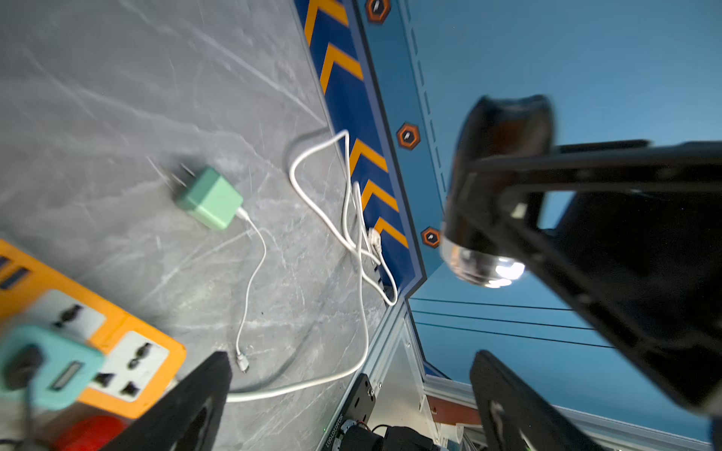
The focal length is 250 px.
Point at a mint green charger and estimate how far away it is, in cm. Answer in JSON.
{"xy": [208, 198], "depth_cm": 23.7}
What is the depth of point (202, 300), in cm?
24.9
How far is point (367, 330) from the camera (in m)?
0.475
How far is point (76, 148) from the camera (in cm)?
18.7
